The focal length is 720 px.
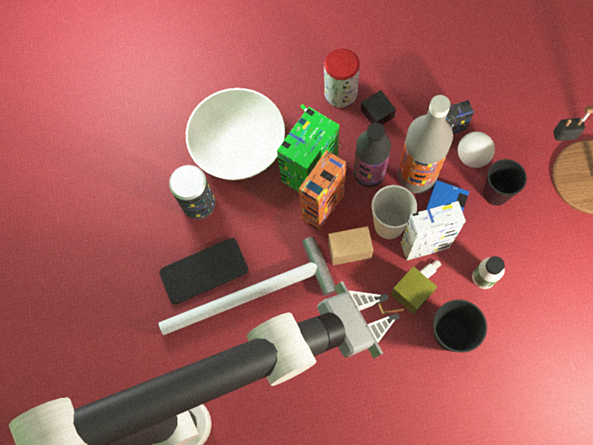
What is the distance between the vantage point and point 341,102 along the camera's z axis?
1.41 m

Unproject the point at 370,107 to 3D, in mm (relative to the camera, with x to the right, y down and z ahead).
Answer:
(144, -224, 1399)

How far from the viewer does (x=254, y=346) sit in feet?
3.18

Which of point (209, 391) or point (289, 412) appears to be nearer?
point (209, 391)

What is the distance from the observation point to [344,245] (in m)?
1.29

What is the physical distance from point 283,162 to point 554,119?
554mm

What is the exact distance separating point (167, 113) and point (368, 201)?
44.4 cm

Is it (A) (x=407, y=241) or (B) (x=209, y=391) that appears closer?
(B) (x=209, y=391)

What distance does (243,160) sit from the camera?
140.9 centimetres

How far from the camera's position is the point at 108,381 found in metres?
1.29

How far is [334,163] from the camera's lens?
121.9 centimetres

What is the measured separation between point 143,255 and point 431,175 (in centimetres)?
55.8

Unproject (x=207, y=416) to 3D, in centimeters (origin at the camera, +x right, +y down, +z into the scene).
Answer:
(-15.4, 33.4, 123.9)

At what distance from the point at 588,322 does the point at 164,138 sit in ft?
2.87

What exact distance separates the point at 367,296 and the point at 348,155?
347 mm

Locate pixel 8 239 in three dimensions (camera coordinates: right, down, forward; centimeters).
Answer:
(-55.6, 3.2, 138.4)

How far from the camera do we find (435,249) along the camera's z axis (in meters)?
1.32

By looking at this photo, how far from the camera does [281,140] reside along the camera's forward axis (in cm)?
136.1

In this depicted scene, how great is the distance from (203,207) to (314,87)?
34.7 cm

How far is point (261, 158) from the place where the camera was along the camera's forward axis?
1403mm
